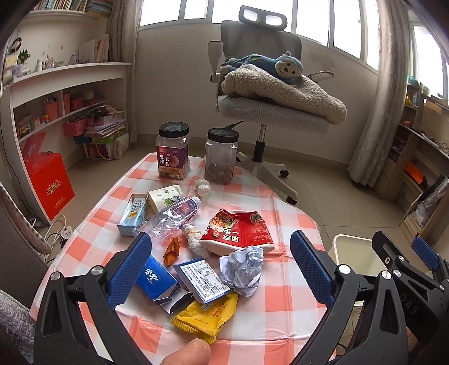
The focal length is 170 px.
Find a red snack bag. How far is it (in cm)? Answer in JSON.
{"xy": [228, 233], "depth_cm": 34.4}
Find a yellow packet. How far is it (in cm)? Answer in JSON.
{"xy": [203, 321], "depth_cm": 20.0}
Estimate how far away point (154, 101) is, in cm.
121.2
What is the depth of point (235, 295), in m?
0.255
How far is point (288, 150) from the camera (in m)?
1.382
